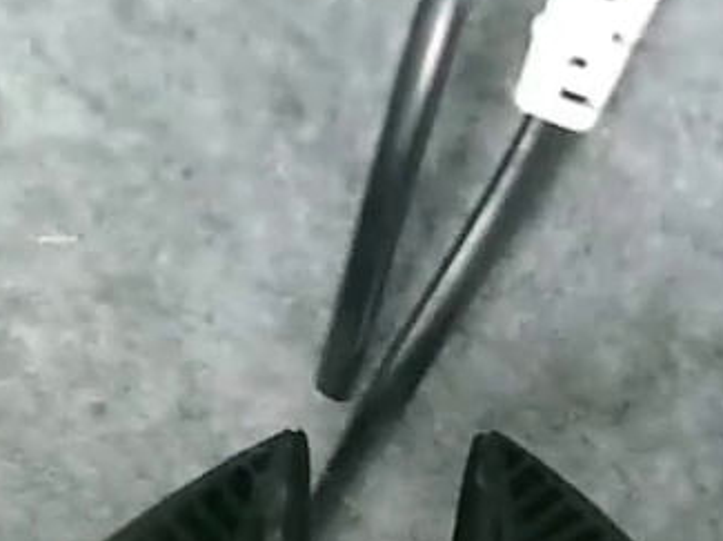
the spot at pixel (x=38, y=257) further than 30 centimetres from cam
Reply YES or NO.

NO.

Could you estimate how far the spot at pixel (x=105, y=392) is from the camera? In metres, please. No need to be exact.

About 0.14 metres.

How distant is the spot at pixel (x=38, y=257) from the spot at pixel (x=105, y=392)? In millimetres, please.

About 21 millimetres.

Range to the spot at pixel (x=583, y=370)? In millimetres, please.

About 135 millimetres.

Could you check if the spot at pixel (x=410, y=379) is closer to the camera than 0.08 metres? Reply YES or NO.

NO.

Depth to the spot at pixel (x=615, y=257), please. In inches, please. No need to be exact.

About 5 inches.

